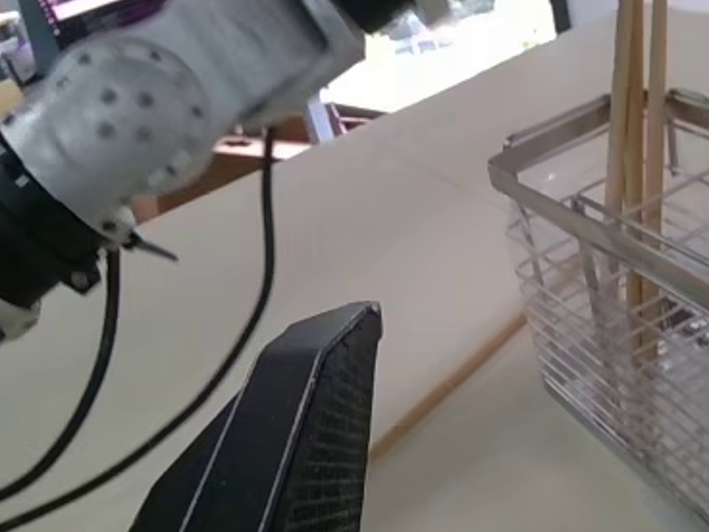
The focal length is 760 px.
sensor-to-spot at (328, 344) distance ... 3.2 inches
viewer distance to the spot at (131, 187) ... 11.1 inches
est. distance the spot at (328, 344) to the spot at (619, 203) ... 10.5 inches
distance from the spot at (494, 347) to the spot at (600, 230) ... 7.5 inches
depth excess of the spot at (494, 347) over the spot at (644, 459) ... 4.8 inches
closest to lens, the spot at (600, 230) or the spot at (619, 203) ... The spot at (600, 230)
